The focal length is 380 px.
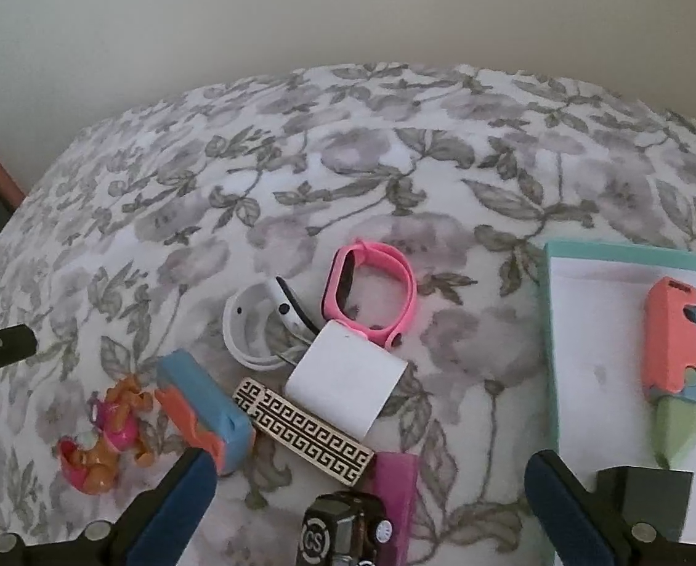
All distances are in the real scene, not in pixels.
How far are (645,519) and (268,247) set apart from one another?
0.265 meters

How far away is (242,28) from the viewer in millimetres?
444

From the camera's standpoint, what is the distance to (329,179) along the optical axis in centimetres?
28.8

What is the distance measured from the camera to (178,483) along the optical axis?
78 millimetres

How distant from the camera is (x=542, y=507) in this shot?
0.259 ft

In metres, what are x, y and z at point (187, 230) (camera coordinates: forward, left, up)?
(0.298, 0.134, 0.047)

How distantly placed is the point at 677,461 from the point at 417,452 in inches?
5.16

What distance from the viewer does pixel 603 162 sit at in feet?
0.747

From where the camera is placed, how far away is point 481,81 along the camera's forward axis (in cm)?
34.1

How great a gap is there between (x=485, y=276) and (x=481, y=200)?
0.207 feet

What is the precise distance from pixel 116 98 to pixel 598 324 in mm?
843

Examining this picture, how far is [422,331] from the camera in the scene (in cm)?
19.7

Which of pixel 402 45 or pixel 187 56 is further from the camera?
pixel 187 56

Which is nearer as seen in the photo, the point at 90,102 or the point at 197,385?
the point at 197,385

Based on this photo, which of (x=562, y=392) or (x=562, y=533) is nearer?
(x=562, y=533)

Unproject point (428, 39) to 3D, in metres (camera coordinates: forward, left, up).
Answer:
(0.391, -0.093, 0.304)

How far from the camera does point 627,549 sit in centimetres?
4.6
